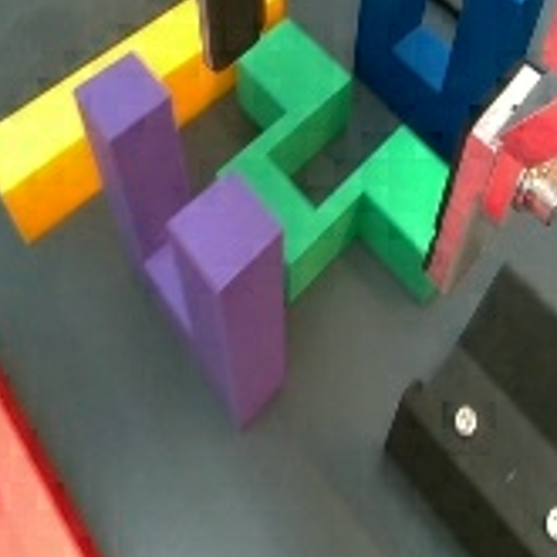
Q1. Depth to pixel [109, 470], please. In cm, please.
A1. 25.5 centimeters.

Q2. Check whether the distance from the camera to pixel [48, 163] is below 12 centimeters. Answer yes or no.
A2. No.

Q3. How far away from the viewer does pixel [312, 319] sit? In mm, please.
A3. 287 millimeters.

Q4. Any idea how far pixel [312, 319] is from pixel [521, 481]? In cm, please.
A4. 11.7 centimeters.

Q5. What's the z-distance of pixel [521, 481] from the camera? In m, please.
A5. 0.245 meters.

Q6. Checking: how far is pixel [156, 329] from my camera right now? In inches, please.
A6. 11.2 inches.

